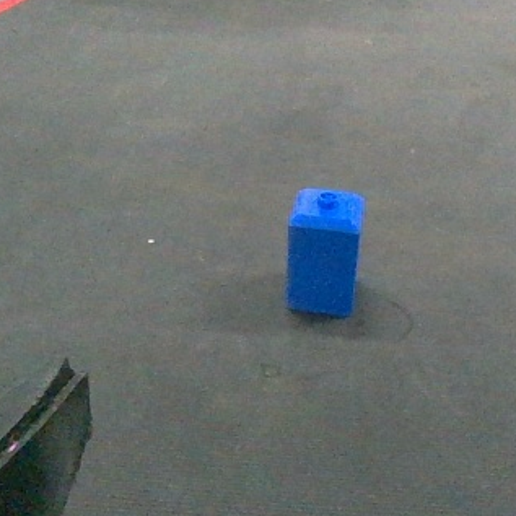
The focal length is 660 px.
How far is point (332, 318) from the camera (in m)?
0.440
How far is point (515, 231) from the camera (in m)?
0.550
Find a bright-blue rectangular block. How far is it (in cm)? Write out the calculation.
Position in the image: (327, 218)
Edge pixels: (315, 312), (329, 191)
Size in the image = sqrt((329 - 315)^2 + (312 - 191)^2) = 122 px
Physical size: about 8.1 cm
Depth = focal length * physical size / size in the image = 660 * 8.1 / 122 = 43.8 cm
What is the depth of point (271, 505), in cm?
31.9
